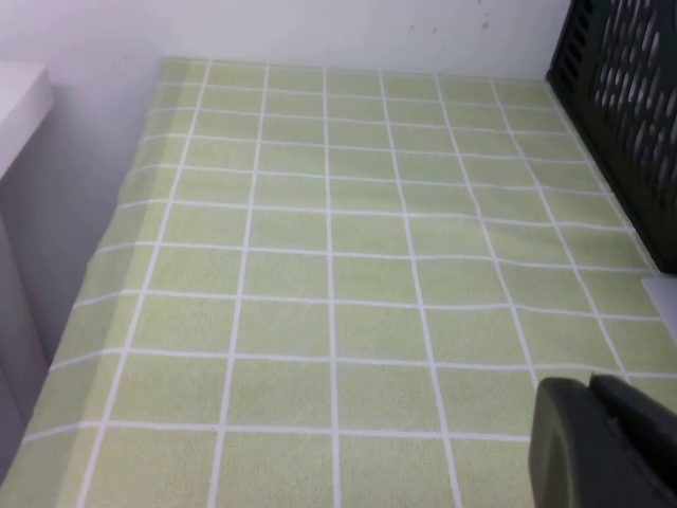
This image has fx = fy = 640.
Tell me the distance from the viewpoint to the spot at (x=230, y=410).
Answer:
~0.276 m
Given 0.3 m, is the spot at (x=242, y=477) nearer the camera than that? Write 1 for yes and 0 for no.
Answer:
1
